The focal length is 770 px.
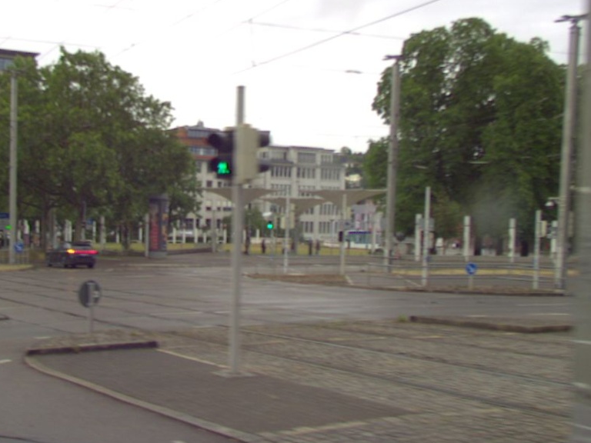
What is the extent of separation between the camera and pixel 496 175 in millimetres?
74897

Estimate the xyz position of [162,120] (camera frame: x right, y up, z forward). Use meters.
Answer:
(-10.03, 7.44, 57.34)

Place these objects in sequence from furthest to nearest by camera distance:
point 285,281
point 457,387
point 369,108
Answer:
point 369,108 > point 285,281 > point 457,387

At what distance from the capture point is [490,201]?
76.9 metres

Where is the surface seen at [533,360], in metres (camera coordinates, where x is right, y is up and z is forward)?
(2.95, -1.72, 10.31)

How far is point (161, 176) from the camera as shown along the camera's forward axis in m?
52.5

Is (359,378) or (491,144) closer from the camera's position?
(359,378)

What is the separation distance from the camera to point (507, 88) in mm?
74127

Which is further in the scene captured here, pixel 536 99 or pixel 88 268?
pixel 536 99

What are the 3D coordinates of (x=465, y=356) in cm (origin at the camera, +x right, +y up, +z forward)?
(218, -173, 1054)

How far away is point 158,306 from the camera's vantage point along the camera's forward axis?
19.9 m

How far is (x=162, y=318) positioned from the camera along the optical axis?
1665 centimetres

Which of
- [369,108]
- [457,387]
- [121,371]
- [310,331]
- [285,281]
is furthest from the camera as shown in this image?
[369,108]

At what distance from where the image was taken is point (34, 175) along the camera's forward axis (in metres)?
50.2

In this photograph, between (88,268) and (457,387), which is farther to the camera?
(88,268)

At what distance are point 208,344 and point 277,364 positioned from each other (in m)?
2.35

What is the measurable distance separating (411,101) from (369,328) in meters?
67.2

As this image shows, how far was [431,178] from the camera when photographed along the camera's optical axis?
253ft

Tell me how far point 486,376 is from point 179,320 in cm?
849

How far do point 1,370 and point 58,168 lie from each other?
4273cm

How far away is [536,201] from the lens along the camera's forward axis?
7745 cm

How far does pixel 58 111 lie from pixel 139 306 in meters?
36.1

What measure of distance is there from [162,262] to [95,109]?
1186 cm
